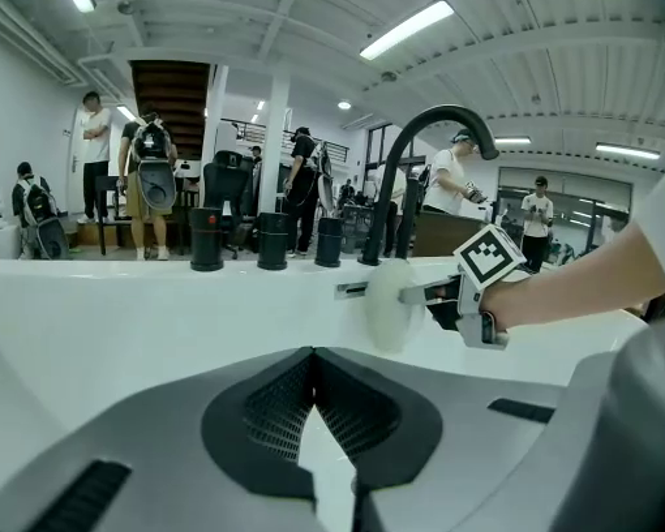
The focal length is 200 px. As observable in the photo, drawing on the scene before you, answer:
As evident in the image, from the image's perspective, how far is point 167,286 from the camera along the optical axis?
0.643 feet

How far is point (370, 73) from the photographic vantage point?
7.172ft

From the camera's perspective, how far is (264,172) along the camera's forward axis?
93.14 inches

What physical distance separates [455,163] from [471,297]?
1941 mm

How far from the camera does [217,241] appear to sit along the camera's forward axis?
238mm

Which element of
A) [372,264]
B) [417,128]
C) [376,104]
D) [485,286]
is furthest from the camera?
[376,104]

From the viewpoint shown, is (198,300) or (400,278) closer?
(198,300)

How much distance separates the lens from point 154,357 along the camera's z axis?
198 millimetres

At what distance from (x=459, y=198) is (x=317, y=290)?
192.8 centimetres

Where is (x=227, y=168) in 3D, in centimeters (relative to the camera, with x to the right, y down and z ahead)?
(-101.1, -94.9, 161.2)

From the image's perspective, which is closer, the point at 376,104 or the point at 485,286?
the point at 485,286

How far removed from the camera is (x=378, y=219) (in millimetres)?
380

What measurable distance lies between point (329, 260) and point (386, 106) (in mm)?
4144

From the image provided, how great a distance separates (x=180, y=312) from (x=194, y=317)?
0.067ft

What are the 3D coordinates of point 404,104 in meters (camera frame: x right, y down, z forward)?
(1.427, -2.945, 2.921)

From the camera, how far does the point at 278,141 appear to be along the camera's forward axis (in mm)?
2308

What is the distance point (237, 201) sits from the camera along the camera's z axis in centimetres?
191.3

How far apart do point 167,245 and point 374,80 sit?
12.818 feet

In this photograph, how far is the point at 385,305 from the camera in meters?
0.351

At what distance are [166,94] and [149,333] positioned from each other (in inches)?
154.71

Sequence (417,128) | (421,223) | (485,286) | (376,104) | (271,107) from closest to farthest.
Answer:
(485,286), (417,128), (421,223), (271,107), (376,104)

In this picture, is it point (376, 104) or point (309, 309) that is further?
point (376, 104)

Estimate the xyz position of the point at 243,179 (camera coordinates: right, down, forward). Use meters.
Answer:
(-0.935, -0.921, 1.826)
